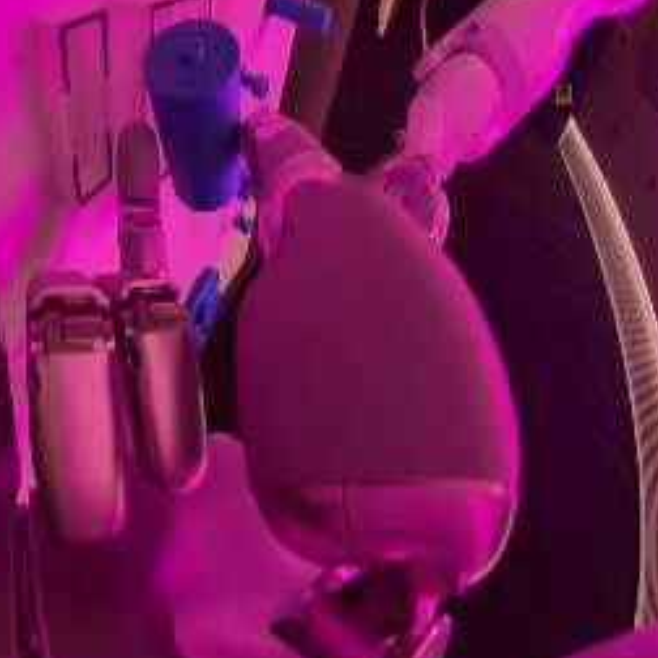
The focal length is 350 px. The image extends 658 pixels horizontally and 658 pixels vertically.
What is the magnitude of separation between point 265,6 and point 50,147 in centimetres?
16.4

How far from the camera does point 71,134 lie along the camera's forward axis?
81mm

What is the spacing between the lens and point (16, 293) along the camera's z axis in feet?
0.315

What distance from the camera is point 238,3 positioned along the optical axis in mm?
154

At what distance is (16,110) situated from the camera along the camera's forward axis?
0.213 ft

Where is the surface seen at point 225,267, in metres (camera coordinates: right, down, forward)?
(-0.117, -0.055, 0.390)

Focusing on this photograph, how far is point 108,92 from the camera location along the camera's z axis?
0.086 metres

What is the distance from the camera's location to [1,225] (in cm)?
7.7

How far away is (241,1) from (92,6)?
0.384 ft

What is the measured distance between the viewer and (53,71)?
6.5 centimetres

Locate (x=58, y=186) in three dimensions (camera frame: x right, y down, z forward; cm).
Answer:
(-9.7, -3.9, 9.7)

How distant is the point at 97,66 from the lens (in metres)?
0.077

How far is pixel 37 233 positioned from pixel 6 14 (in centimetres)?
6.8

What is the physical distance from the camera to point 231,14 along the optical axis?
150 millimetres

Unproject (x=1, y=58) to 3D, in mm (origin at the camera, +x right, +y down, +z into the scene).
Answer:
(-84, -56, 52)
